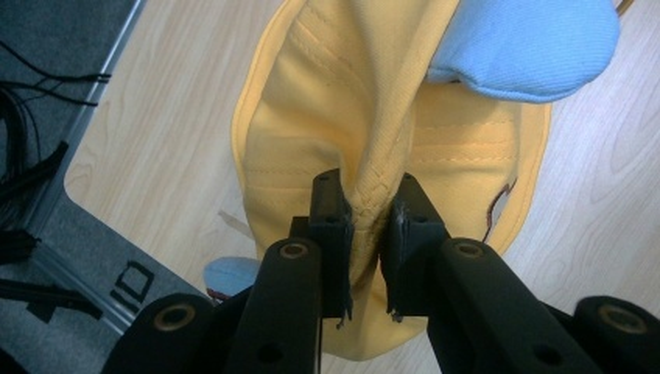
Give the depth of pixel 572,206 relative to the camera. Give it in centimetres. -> Around 27.5 centimetres.
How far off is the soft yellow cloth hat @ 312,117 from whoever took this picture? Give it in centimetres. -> Around 12.4 centimetres.
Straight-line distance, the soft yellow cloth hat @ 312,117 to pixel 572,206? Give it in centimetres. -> Around 25.9 centimetres.
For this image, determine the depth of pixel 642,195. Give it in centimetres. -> Around 26.3 centimetres.
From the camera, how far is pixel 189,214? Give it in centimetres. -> Around 35.3 centimetres.
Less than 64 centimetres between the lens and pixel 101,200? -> Yes.
